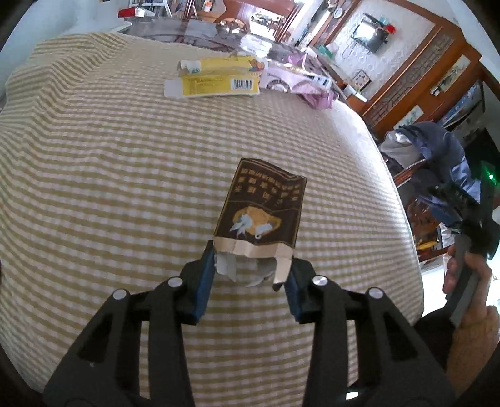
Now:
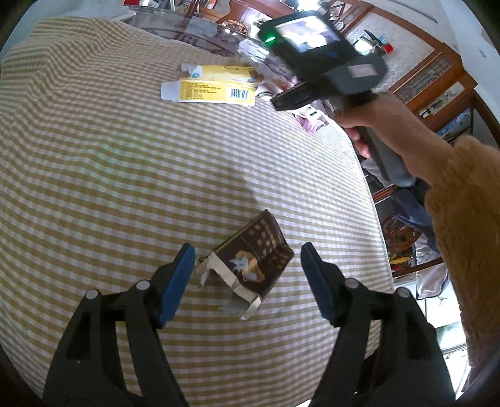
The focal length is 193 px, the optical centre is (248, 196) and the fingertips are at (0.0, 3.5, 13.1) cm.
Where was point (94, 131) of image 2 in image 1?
[101, 133]
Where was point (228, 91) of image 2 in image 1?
[231, 83]
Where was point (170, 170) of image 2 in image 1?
[179, 161]
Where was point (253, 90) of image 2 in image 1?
[256, 79]
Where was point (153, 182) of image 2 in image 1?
[162, 173]
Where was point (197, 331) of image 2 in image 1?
[211, 322]
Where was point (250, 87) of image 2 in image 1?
[253, 76]
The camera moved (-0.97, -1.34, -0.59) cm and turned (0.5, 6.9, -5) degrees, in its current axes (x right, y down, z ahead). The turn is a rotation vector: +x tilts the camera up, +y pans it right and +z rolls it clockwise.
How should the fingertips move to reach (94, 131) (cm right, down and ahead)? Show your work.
Match in image 1: (101, 133)
Lens distortion: too large to triangulate
Depth: about 13.3 cm
Right of the camera: about -14.7 cm
Down from the camera: about -6.3 cm
Offset = (right, down, depth) - fingertips = (-14.7, -6.3, 13.3) - (0.0, 3.5, 13.1) = (-14.7, -9.8, 0.2) cm
Is that point where the fingertips would close? no
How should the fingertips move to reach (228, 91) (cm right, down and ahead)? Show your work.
Match in image 1: (231, 83)
Lens distortion: too large to triangulate
Depth: about 21.8 cm
Right of the camera: about -2.5 cm
Down from the camera: about -13.3 cm
Offset = (right, down, depth) - fingertips = (-2.5, -13.3, 21.8) - (0.0, 3.5, 13.1) = (-2.5, -16.8, 8.7) cm
Is that point where the fingertips would close? no
